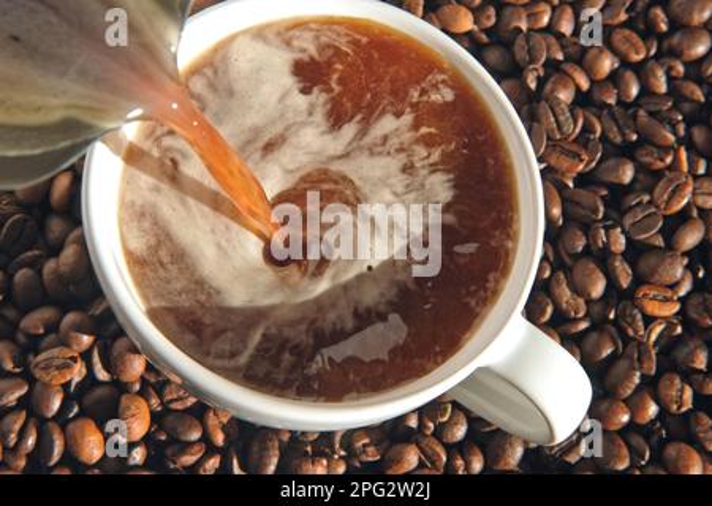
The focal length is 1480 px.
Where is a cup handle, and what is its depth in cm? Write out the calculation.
Position in the image: (529, 386)
Endpoints: (480, 367), (586, 410)
Size in pixels = √((586 − 480)² + (410 − 367)²) = 114 px
Actual size ≈ 2.2 cm
Distance from the camera = focal length × actual size / size in pixels = 1480 × 2.2 / 114 = 28.6 cm
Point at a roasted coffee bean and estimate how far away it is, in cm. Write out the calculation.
Position in the image: (56, 366)
Endpoints: (32, 370), (81, 361)
Size in pixels = √((81 − 32)² + (370 − 361)²) = 50 px
Actual size ≈ 1.1 cm
Distance from the camera = focal length × actual size / size in pixels = 1480 × 1.1 / 50 = 32.6 cm
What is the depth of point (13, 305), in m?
0.352
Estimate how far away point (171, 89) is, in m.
0.293
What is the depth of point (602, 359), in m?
0.354
